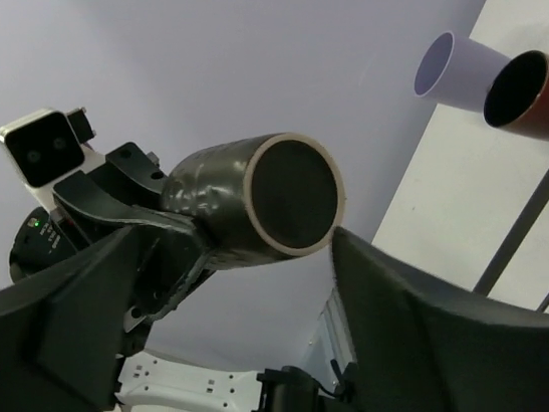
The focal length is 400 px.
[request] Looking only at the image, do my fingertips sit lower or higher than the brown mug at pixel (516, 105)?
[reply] lower
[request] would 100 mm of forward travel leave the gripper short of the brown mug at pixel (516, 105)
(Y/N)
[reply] Y
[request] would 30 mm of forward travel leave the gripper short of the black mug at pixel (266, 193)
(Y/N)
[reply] N
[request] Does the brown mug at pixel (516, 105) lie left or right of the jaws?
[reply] right
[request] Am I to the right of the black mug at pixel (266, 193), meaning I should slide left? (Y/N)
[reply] N
